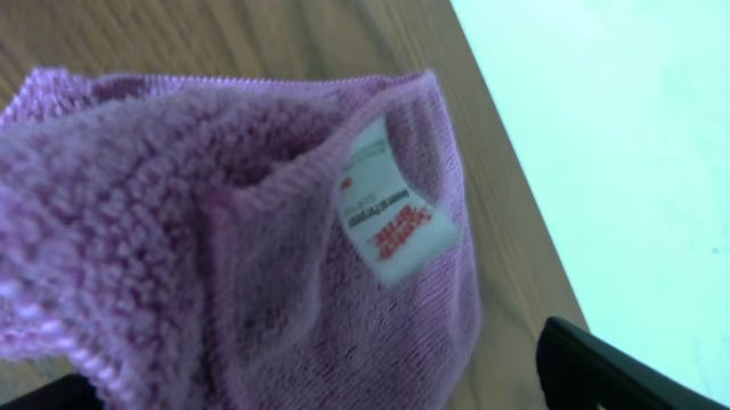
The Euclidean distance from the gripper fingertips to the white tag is 8 cm.
